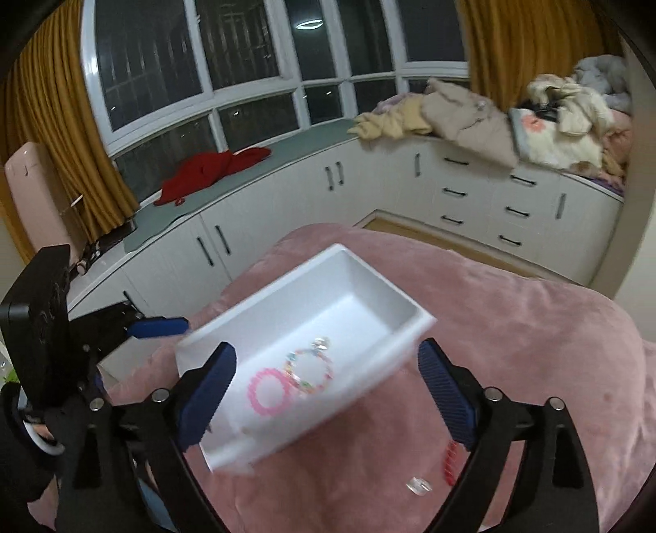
[INFO] the spot at pixel <139, 274> z distance from camera (inches): 27.7
[INFO] d(the spot at pixel <139, 274>, the spot at pixel <321, 154>) (inches): 37.4
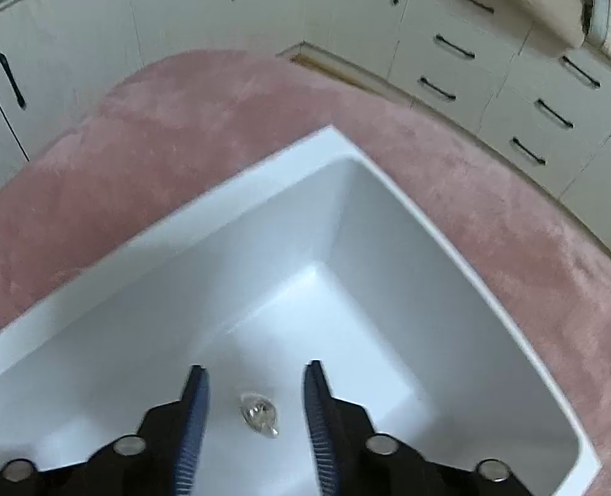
[INFO] the spot at pixel <382, 145> z distance from camera (inches): 10.4
[INFO] d(the spot at pixel <203, 126>, the spot at pixel <179, 384>) (inches): 7.1
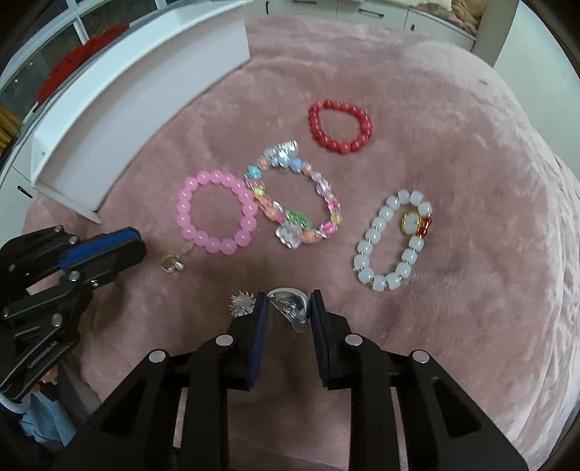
[INFO] the spot at pixel <449, 254> z distance from camera (inches): 4.7
[INFO] d(the spot at pixel <335, 274>, the spot at pixel <449, 254>) (inches): 3.1
